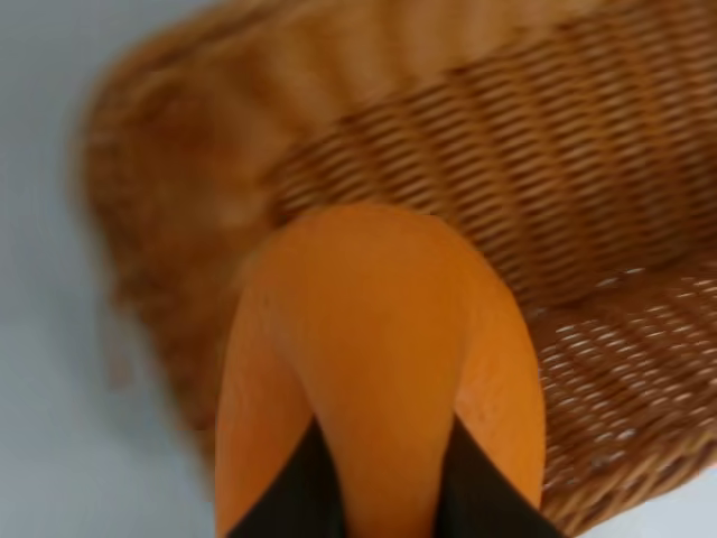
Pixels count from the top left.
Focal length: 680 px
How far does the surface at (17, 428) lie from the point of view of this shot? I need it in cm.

Approx. 28.9 cm

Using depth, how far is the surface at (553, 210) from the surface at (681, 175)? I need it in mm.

Approx. 57 mm

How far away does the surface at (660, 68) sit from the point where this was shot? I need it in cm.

Approx. 28.6 cm

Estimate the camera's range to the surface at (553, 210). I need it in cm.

Approx. 29.2 cm

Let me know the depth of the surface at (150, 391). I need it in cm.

Approx. 29.2 cm

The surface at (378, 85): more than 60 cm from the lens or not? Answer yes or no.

No

